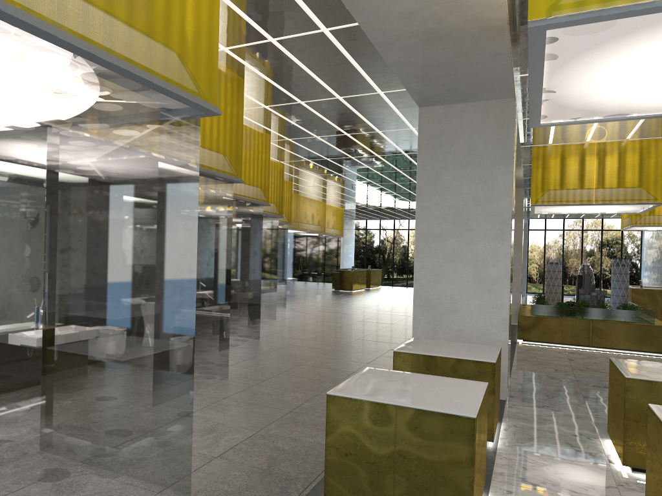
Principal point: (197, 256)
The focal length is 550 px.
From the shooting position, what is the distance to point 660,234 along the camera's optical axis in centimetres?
3410

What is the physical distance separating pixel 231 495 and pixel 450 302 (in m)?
6.57

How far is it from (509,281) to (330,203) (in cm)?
2614

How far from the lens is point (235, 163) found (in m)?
10.6

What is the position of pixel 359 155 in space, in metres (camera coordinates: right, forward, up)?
(5.53, 18.69, 3.40)

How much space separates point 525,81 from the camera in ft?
34.3

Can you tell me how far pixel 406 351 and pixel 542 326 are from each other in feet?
37.6

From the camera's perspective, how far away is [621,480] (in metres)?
6.29

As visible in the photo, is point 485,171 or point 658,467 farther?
point 485,171

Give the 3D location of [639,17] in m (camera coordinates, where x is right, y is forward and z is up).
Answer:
(3.03, 3.77, 1.63)

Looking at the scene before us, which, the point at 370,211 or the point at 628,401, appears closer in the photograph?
the point at 628,401

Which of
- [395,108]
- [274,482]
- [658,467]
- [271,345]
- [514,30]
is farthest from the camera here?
[271,345]

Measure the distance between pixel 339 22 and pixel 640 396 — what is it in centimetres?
614

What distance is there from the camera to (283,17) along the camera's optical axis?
800 cm

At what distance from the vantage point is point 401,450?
16.1 ft

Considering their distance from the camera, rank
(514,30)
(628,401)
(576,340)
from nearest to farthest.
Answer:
(628,401) → (514,30) → (576,340)

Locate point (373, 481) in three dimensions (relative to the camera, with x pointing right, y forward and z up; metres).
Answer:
(1.61, 5.04, -2.06)

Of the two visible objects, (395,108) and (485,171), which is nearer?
(485,171)

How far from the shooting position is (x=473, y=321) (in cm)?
1006

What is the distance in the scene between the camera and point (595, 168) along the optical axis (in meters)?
15.6

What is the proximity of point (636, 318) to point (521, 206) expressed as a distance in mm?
7013

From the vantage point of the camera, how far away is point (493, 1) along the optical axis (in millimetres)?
6168

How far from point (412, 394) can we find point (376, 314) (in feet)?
64.7
